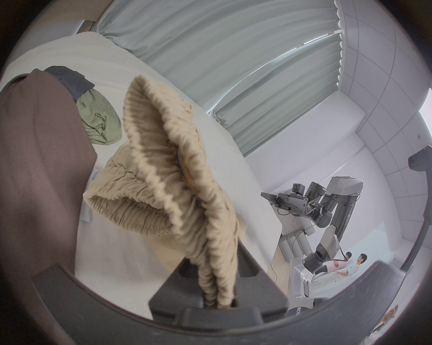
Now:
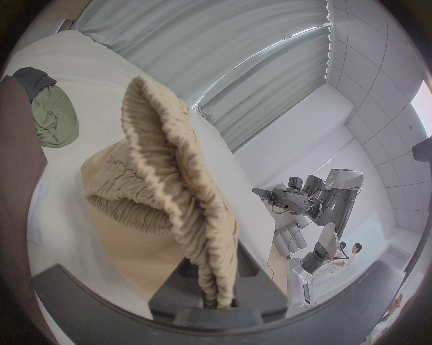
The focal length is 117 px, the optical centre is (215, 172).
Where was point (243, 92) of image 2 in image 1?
[257, 98]
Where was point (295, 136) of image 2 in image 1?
[306, 143]
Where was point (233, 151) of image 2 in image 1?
[244, 155]
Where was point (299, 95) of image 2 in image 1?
[311, 102]
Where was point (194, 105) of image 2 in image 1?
[209, 110]
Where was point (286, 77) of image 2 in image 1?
[298, 84]
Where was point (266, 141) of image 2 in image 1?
[278, 146]
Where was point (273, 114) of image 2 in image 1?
[285, 120]
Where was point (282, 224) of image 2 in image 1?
[290, 230]
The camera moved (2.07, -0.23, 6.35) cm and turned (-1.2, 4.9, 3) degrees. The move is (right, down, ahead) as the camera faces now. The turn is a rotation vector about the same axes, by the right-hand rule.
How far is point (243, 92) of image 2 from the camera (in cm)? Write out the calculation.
Match in image 1: (257, 98)
Lens distortion: too large to triangulate
Depth ≈ 125.6 cm
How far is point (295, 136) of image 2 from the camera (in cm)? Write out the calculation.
Match in image 1: (306, 143)
Lens distortion: too large to triangulate
Depth ≈ 183.9 cm
